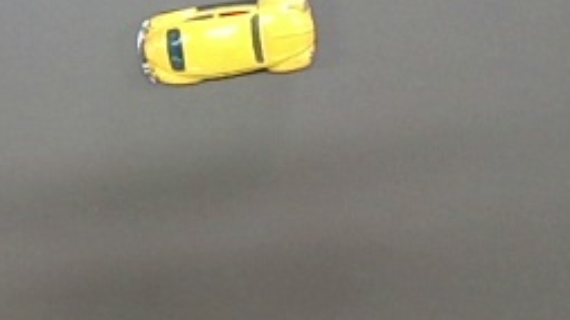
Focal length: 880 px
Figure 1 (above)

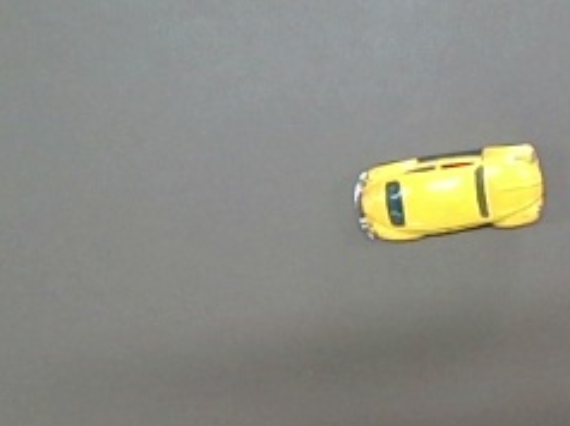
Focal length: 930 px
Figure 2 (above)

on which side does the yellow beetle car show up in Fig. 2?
right

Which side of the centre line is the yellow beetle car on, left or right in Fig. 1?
left

